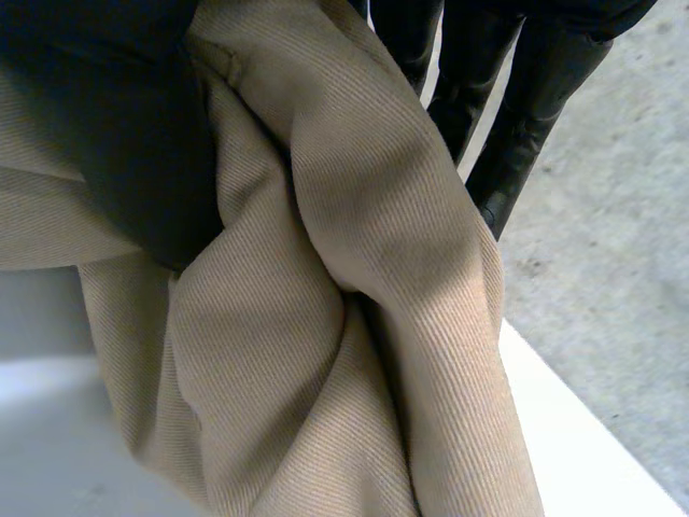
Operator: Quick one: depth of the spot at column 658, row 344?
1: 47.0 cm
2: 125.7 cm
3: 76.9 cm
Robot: 1
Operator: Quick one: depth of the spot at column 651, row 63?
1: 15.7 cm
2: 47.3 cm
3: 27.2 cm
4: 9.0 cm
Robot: 2
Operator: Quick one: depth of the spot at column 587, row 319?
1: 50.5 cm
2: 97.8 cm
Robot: 1
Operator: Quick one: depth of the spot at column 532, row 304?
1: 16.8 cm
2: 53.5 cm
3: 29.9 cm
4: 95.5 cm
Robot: 2
